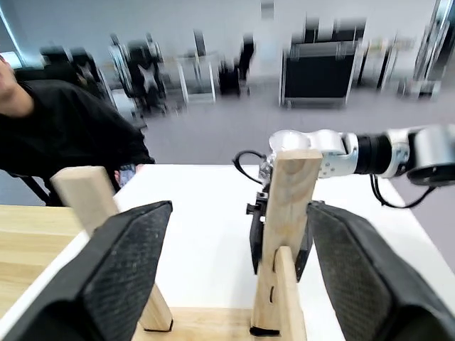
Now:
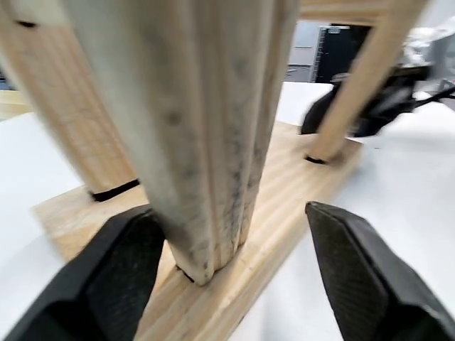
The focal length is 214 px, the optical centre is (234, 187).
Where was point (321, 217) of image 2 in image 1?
on the gripper
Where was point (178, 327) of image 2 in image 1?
out of view
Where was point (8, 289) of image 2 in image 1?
out of view
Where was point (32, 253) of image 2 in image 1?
out of view
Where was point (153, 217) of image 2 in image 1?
on the gripper
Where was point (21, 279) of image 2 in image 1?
out of view
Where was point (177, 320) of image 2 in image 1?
out of view
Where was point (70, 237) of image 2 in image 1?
out of view
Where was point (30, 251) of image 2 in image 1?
out of view
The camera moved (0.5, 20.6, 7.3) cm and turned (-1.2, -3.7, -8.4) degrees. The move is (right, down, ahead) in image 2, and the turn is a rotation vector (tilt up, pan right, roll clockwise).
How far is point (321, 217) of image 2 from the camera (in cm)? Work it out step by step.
In image 1: it moves with the camera, so can't triangulate
Depth ~ 8.2 cm
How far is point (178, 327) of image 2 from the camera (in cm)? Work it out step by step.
In image 1: out of view, so can't triangulate
Depth ~ 9.1 cm
